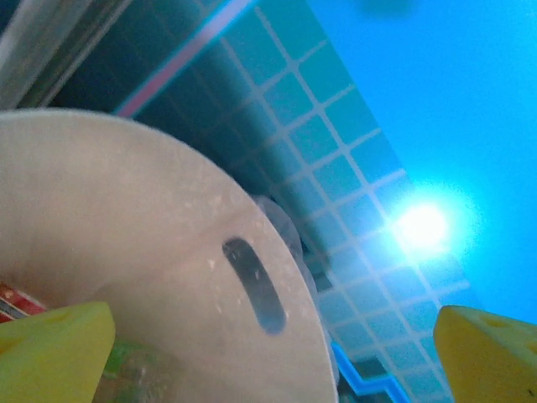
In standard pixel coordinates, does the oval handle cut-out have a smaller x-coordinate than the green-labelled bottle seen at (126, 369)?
No
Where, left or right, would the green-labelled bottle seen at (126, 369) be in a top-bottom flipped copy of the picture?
Left
